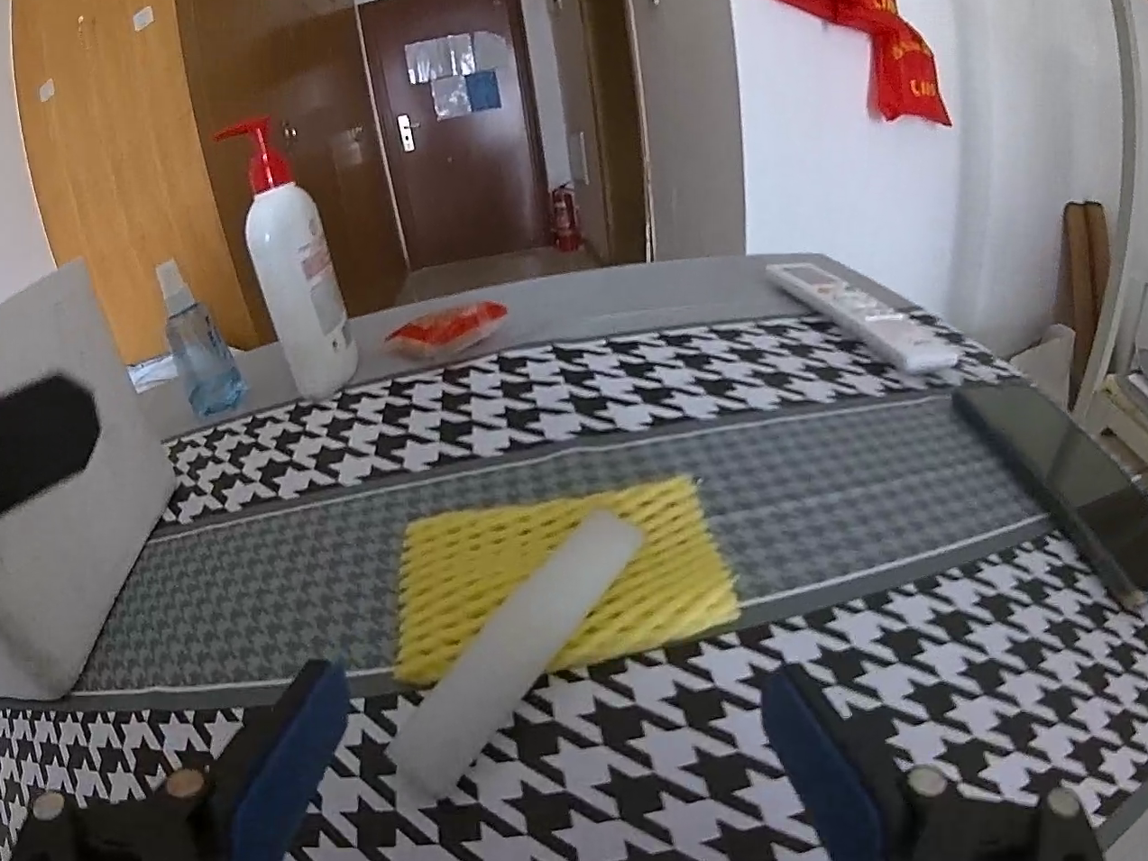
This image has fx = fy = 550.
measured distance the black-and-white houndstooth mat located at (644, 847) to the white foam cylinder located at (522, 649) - 0.066 metres
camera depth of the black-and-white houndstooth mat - 0.121 metres
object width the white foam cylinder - 0.022 metres
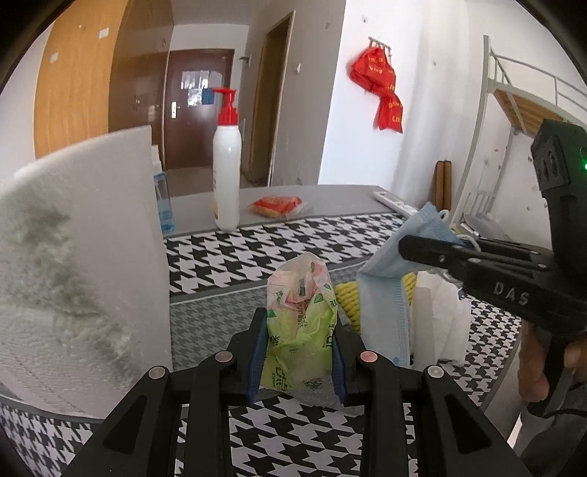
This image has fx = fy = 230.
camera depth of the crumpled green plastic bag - 0.104 metres
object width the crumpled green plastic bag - 0.034 metres
